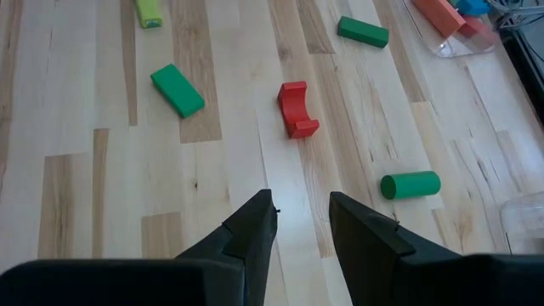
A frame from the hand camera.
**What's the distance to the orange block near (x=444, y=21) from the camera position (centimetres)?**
42.6 centimetres.

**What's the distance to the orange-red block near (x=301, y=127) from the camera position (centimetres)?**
30.7 centimetres.

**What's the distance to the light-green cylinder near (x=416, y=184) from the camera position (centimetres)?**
31.4 centimetres.

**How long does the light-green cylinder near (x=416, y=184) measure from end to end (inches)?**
2.7 inches.

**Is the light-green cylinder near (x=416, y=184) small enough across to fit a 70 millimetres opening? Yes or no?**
Yes.

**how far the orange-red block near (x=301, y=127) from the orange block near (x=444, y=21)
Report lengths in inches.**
12.5 inches.

